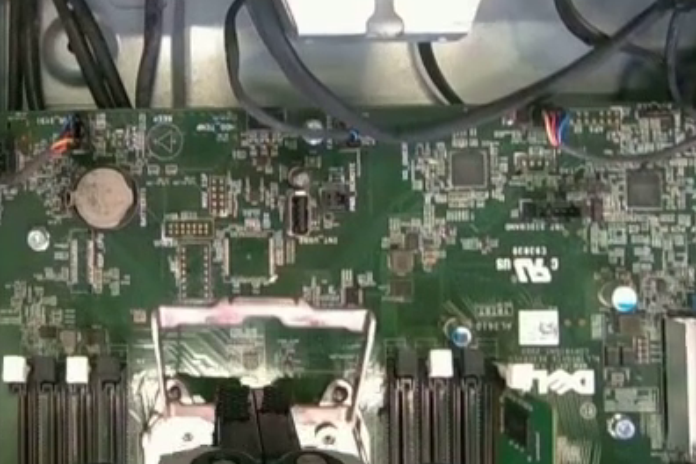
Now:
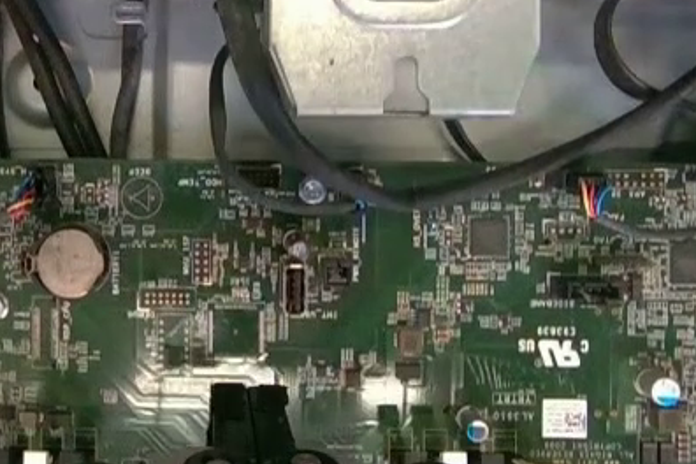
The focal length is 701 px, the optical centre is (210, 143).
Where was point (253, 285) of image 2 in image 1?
[263, 216]
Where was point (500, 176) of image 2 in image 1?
[476, 113]
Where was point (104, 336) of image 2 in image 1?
[134, 263]
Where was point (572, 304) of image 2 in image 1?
[542, 227]
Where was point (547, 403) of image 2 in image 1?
[523, 314]
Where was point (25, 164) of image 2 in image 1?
[63, 114]
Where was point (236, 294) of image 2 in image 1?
[248, 224]
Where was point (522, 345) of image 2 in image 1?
[500, 263]
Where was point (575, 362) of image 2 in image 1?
[546, 278]
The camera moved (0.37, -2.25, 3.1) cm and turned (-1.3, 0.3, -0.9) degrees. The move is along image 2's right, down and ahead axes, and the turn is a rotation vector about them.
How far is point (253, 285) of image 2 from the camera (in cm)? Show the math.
Match in image 1: (263, 216)
Lens distortion: small
Without the rotation = (263, 216) rotated by (1.3, -0.3, 0.9) degrees = (258, 201)
Shift in y = 201 − 285 = -84 px
Pixels from centre = 201 − 143 = 58 px
Depth = (focal length × move down − pixels from centre × move ahead) ÷ shift = (701 × (-2.25) − 58 × 3.1) ÷ (-84) = (-1577.25 − 179.8) ÷ (-84) = -1757.05 ÷ (-84) = 20.9 cm
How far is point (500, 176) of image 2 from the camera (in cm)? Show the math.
Match in image 1: (476, 113)
Lens distortion: small
Without the rotation = (476, 113) rotated by (1.3, -0.3, 0.9) degrees = (473, 101)
Shift in y = 101 − 176 = -75 px
Pixels from centre = 101 − 143 = -42 px
Depth = (focal length × move down − pixels from centre × move ahead) ÷ shift = (701 × (-2.25) − (-42) × 3.1) ÷ (-75) = (-1577.25 − (-130.2)) ÷ (-75) = -1447.05 ÷ (-75) = 19.3 cm
